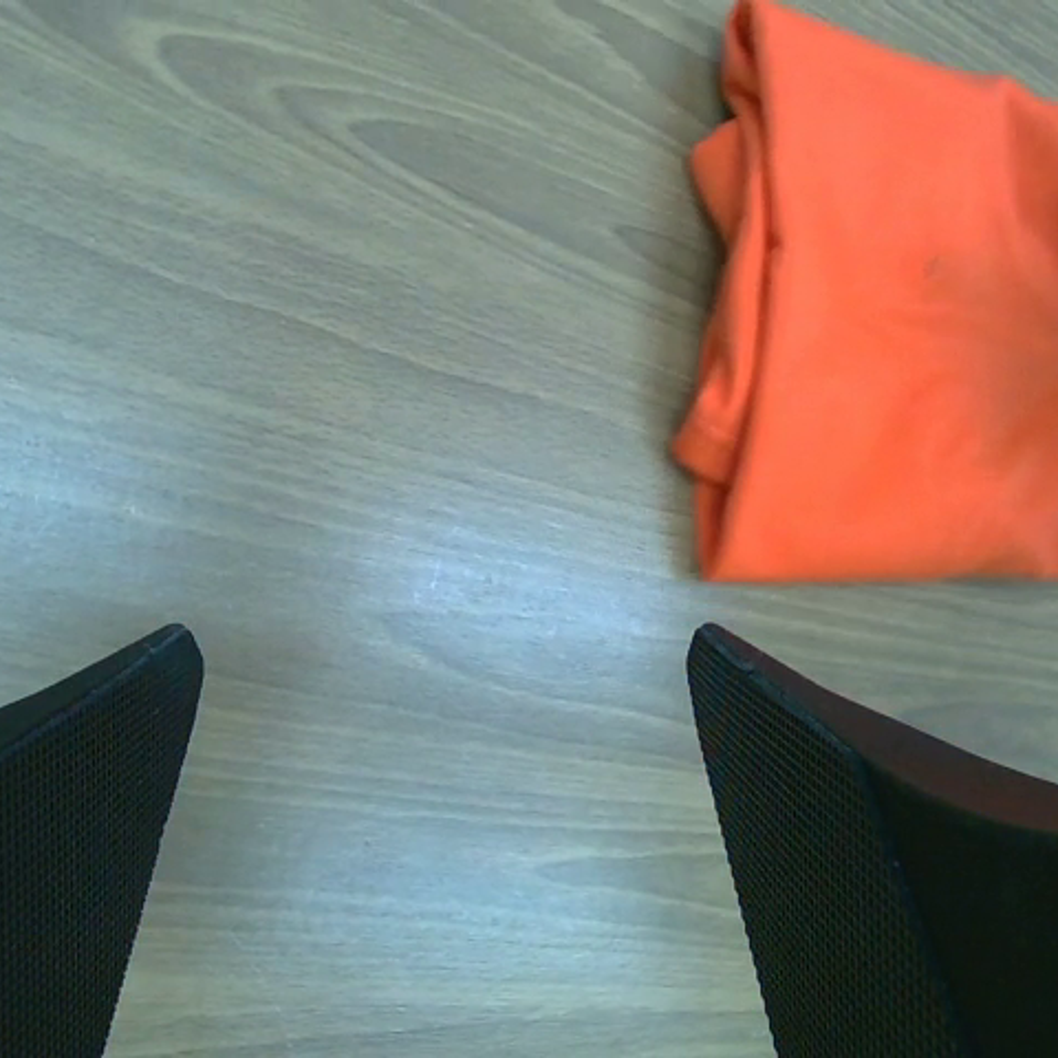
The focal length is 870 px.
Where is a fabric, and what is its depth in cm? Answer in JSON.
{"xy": [937, 230], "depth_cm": 32.2}
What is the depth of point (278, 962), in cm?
23.8
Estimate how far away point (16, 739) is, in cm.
9.5
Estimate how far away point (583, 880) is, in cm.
27.7
